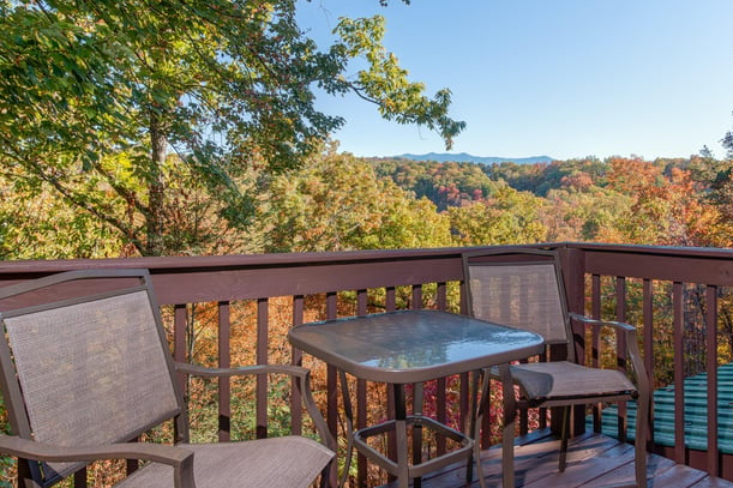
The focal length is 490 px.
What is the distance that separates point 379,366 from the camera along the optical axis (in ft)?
4.54

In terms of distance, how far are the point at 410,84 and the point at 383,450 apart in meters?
7.08

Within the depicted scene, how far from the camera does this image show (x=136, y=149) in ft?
22.2

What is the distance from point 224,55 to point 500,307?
6.70 meters

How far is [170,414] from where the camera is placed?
1.66m

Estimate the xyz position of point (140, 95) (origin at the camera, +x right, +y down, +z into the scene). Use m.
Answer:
(-2.34, -1.56, 5.30)

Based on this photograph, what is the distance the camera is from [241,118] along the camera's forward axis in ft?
25.0

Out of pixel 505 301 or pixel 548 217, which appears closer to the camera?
pixel 505 301

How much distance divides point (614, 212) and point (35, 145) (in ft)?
69.0

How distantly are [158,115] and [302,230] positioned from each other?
23.4 feet

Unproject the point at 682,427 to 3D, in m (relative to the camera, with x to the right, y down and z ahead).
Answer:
(1.58, 0.92, 2.37)

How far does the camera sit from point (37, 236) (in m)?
7.50

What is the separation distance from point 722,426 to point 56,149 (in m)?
6.19

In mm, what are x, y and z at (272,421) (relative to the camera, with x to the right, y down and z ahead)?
(-1937, 3735, 10670)

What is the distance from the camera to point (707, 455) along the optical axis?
233 centimetres

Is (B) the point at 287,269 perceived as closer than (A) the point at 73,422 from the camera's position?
No

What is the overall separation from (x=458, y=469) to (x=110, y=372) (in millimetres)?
1671

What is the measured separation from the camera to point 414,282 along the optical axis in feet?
7.76

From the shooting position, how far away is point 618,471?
2.33 meters

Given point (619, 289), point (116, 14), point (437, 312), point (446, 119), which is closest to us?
point (437, 312)

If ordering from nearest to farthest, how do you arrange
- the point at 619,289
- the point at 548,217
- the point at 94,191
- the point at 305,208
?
the point at 619,289
the point at 94,191
the point at 305,208
the point at 548,217

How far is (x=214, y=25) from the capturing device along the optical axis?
6.24 metres

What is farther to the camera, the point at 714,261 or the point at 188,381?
the point at 188,381
